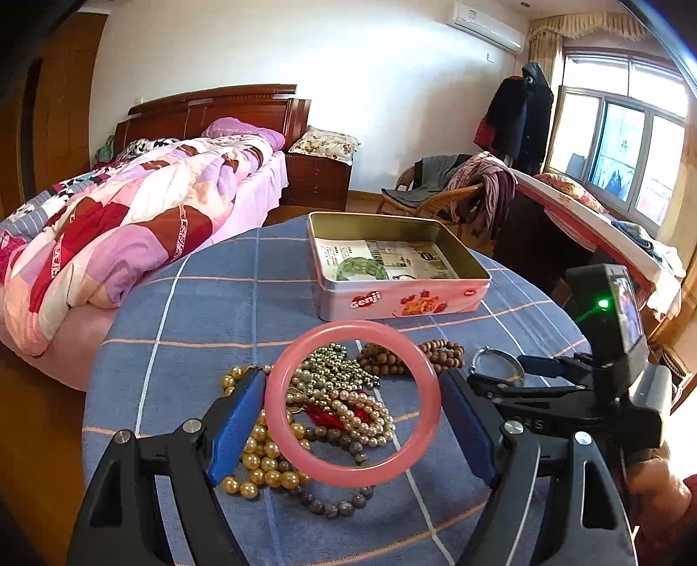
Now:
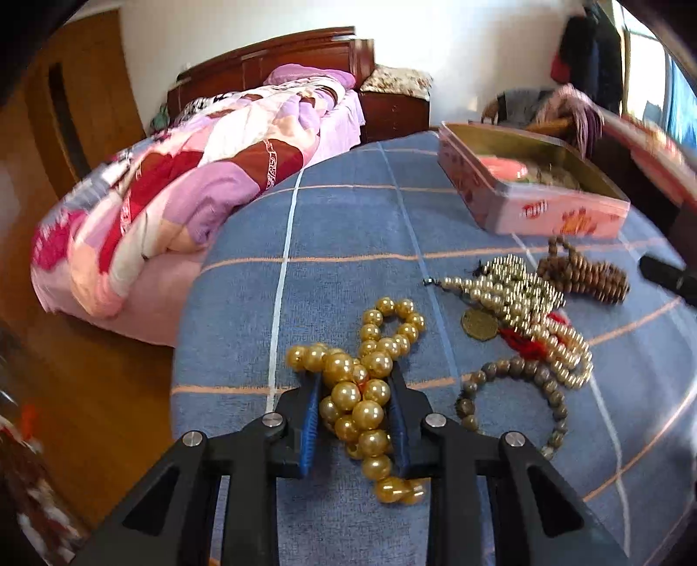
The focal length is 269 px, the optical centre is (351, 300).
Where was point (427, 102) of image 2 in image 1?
[349, 167]
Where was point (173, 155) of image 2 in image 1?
[104, 204]
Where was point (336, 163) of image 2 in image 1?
[214, 253]
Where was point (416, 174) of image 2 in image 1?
[277, 265]
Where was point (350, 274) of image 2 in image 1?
[198, 358]
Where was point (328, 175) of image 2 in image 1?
[203, 266]
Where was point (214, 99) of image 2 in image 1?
[155, 143]
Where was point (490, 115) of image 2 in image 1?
[405, 183]
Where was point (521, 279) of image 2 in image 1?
[331, 365]
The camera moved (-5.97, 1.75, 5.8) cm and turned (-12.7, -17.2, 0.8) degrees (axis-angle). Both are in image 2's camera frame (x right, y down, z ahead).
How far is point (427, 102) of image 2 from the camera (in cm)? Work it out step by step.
Match in image 1: (349, 167)
Lens distortion: too large to triangulate
Depth ≈ 152.2 cm
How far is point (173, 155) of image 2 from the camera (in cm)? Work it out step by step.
Match in image 1: (104, 204)
Lens distortion: too large to triangulate
Depth ≈ 55.3 cm
